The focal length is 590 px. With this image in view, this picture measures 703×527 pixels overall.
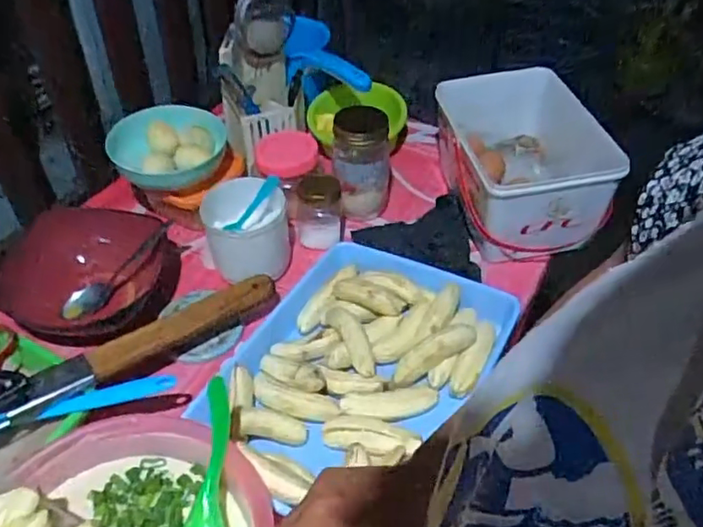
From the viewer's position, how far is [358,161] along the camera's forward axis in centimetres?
74.6

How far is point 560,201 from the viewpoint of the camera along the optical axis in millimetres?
658

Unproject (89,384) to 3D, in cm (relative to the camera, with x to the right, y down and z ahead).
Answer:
(-25.4, 11.8, 57.6)

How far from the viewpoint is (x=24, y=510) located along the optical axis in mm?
429

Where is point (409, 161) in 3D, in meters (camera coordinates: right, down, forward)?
(0.087, -0.153, 0.892)

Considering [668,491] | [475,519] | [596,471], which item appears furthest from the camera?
[475,519]

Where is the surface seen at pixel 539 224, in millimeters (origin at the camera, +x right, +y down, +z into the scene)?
(217, -45, 684)

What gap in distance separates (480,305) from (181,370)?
0.333 metres

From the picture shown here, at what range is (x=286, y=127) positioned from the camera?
2.766ft

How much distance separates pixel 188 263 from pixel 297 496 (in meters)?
0.351

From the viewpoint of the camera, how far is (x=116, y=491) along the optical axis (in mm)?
512

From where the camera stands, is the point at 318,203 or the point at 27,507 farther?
the point at 318,203

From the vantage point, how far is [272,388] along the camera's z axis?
601 mm

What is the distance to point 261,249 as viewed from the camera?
0.732 m

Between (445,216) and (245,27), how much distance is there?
0.364 m

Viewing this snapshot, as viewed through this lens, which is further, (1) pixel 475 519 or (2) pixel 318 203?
(2) pixel 318 203

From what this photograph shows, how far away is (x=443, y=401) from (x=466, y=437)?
1.011ft

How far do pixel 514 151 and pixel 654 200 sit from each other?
53.2cm

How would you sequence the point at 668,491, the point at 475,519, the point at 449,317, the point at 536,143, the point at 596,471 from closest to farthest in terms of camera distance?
the point at 668,491 < the point at 596,471 < the point at 475,519 < the point at 449,317 < the point at 536,143

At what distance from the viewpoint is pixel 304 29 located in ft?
2.885

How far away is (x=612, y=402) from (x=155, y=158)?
649 millimetres

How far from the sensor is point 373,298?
645mm

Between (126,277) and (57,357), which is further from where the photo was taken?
(126,277)
